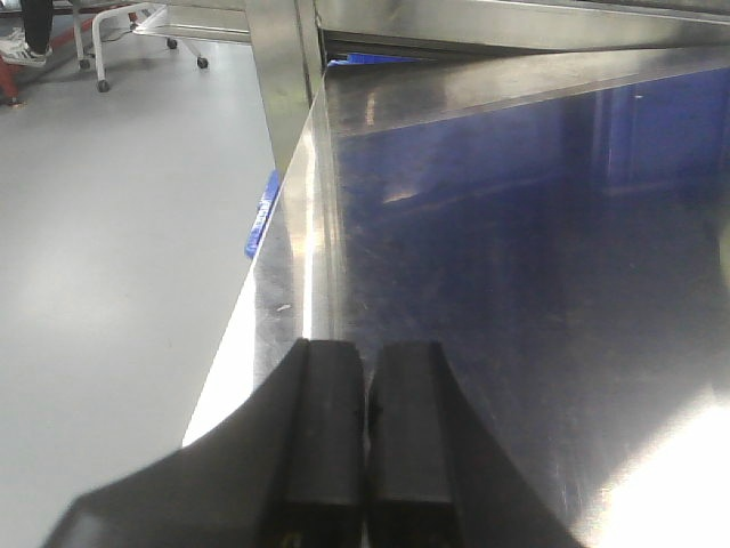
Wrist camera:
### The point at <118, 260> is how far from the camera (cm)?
Roughly 159.1 centimeters.

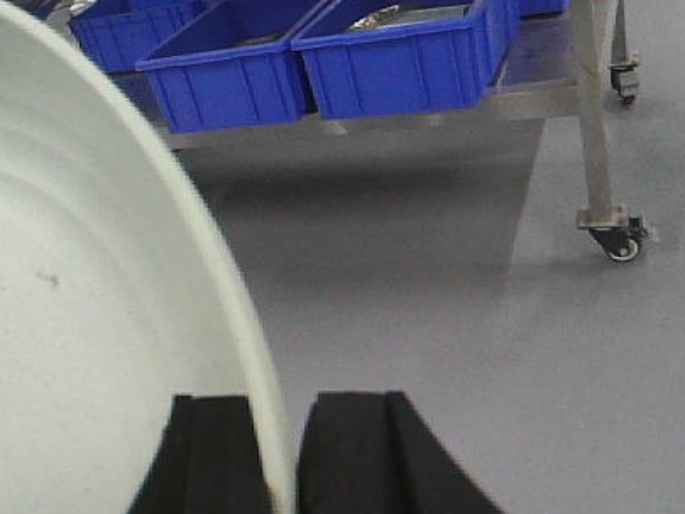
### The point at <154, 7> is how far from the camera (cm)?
Roughly 223.9 centimeters.

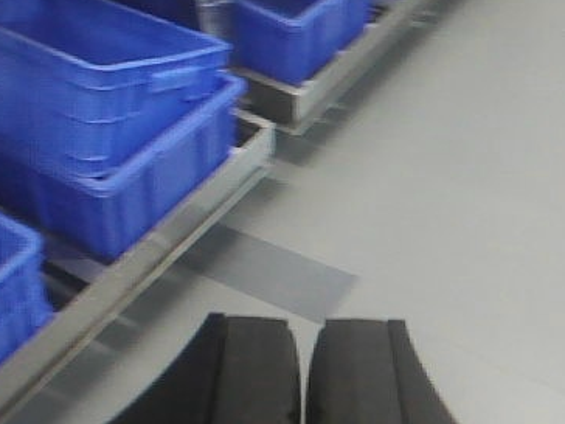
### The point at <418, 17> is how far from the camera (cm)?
Roughly 235.6 centimeters.

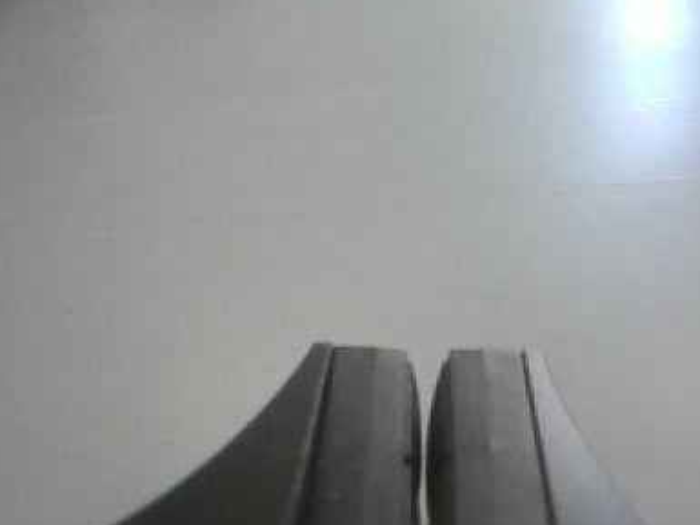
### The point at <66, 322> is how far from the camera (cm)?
Roughly 152.0 centimeters.

